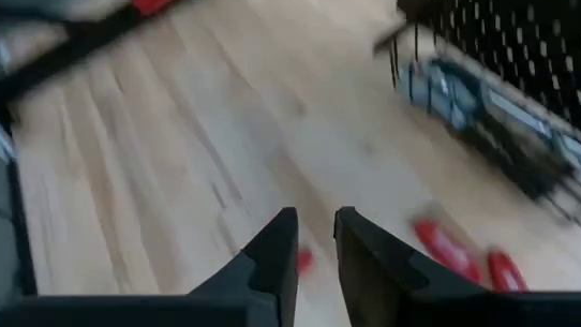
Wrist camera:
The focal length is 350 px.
Q1. What's the distance from my viewpoint to the spot at pixel 5,151?
Options: 53.5 cm | 37.7 cm | 107.6 cm | 75.8 cm
A1. 53.5 cm

Q2. What's the camera's distance to the spot at pixel 339,161?
Options: 21.8 cm | 41.4 cm
A2. 41.4 cm

Q3. How far does the camera sit from the spot at pixel 328,29?
Options: 76.3 cm | 34.7 cm | 51.5 cm
A3. 51.5 cm

Q4. From the camera, how far is the spot at pixel 159,174?
Options: 74.8 cm | 45.7 cm | 27.9 cm
A4. 45.7 cm

